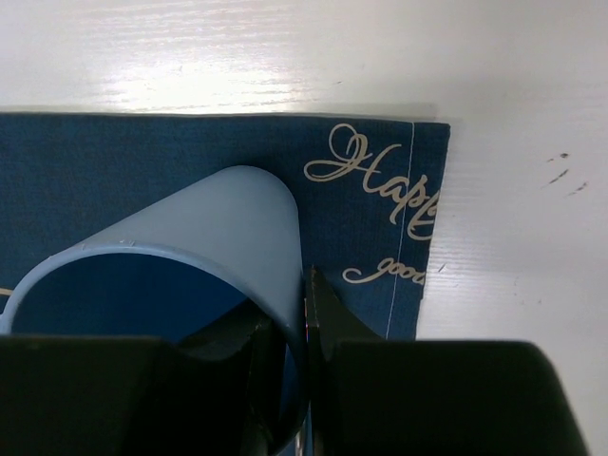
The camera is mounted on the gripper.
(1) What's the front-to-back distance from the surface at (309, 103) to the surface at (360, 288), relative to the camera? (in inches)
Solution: 1.6
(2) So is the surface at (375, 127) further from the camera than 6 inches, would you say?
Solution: Yes.
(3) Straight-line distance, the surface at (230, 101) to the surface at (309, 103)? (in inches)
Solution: 1.7
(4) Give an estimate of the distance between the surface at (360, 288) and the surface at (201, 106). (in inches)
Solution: 5.6
